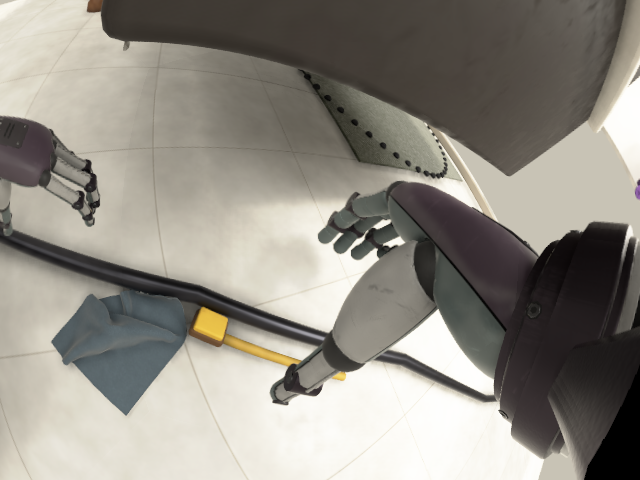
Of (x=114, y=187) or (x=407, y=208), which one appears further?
(x=114, y=187)

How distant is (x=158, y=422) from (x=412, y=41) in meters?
0.551

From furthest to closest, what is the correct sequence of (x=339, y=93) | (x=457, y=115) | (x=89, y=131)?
1. (x=339, y=93)
2. (x=89, y=131)
3. (x=457, y=115)

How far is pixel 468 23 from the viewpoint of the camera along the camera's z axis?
120 millimetres

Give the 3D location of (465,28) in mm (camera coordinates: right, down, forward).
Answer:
(114, -165, 125)

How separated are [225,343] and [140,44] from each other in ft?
3.487

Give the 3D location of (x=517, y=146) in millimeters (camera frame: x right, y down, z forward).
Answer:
(459, -217, 435)

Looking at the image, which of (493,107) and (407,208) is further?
(493,107)

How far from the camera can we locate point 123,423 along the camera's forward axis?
232mm

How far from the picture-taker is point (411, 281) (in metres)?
0.078

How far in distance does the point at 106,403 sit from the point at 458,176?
6.848 ft

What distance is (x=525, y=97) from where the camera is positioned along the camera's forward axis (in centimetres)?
24.2

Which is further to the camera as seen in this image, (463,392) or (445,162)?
(445,162)

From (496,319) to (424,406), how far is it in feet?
2.369

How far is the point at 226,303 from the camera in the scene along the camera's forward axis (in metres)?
0.398

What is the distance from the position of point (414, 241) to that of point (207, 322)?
0.369 metres

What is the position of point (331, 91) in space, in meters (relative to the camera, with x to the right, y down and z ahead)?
(0.056, -0.717, 1.080)

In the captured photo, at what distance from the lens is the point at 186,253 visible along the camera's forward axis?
42.8 centimetres

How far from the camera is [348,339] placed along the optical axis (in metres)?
0.094

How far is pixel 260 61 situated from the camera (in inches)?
36.02

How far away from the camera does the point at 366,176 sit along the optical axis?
89.2cm

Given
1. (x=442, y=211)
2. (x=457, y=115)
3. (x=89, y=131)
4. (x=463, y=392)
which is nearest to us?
(x=442, y=211)

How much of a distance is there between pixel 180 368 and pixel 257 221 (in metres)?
0.343
